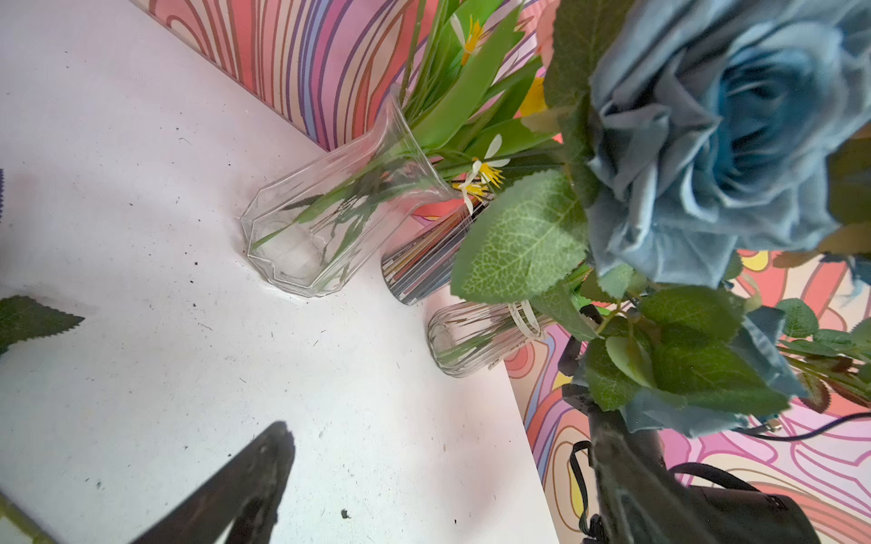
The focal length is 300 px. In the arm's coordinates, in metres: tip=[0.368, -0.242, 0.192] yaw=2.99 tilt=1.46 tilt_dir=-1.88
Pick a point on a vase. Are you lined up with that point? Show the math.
Vase: pixel (319, 220)
Going straight down, the gripper lands at: (152, 536)
Gap right in the image ≈ -0.032 m (as if seen from straight overhead; perspective puts the point's pixel right of the landing spot)
Gap up in the image ≈ 0.178 m
Image right, in the arm's axes = (cos(yaw), sin(yaw)) = (cos(2.99), sin(2.99)) = (-0.989, 0.151)
Image up, in the arm's axes = (-sin(yaw), cos(yaw)) = (-0.151, -0.989)
Move = gap right × image right + gap up × image up = -0.032 × (-0.989, 0.151) + 0.178 × (-0.151, -0.989) = (0.005, -0.181) m
Target = tip + move = (0.368, -0.242) + (0.005, -0.181) = (0.373, -0.423) m
Length of the move = √(0.005² + (-0.181)²) = 0.181 m
Lined up (within 0.02 m)? 0.181 ≥ 0.02, so no
